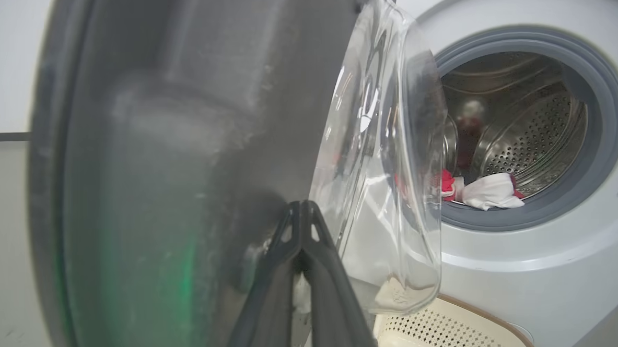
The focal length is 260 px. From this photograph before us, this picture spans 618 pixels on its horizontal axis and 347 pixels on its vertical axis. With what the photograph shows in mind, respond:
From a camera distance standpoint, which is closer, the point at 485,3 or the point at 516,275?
the point at 485,3

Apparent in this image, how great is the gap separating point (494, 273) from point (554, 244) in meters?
0.111

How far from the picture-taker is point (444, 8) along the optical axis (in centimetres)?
38.0

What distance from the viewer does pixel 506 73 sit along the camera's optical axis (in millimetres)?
601

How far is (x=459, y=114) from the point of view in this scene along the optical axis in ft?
2.308

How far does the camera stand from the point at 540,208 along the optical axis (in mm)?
449

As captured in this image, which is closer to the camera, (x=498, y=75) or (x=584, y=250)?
(x=584, y=250)

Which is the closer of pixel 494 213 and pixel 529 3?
pixel 529 3

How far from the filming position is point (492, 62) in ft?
1.961

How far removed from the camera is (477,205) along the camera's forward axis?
0.531 metres

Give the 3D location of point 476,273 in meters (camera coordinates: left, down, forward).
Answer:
(-0.329, 0.198, 0.509)

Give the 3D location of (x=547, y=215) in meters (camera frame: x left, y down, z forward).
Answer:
(-0.404, 0.072, 0.432)

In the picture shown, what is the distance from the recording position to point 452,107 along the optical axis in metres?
0.703

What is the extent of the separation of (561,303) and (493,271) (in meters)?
0.123

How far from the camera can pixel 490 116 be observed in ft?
2.191

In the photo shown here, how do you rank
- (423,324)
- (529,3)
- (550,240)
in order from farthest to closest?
(423,324) > (550,240) > (529,3)

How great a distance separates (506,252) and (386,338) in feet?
1.042

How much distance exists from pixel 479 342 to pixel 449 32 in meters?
0.608

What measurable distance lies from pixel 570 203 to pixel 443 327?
35.5 cm

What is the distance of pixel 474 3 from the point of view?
1.189 feet

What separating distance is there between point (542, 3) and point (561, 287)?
0.469 metres

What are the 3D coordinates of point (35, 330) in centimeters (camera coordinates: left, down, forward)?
(54.1, 31.3, 45.8)

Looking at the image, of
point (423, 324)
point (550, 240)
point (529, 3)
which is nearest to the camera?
point (529, 3)
